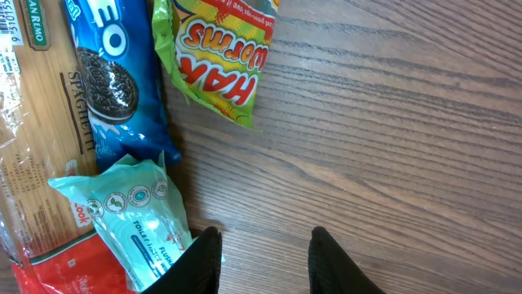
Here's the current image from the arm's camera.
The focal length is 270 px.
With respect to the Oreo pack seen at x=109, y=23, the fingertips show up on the right side of the frame.
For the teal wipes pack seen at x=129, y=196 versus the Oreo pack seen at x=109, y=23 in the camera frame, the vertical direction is down.
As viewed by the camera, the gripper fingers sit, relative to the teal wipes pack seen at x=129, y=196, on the right.
